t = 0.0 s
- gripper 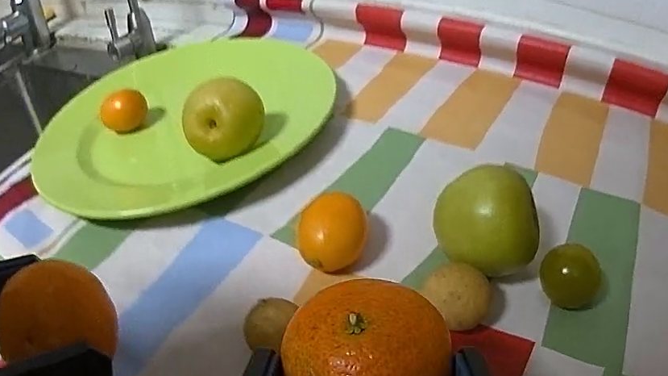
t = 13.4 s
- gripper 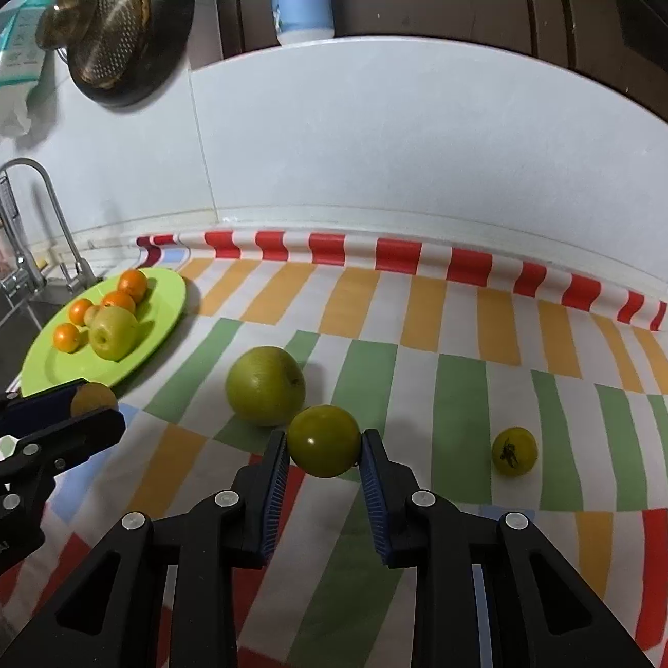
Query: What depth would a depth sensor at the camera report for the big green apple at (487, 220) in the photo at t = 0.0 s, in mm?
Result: 197 mm
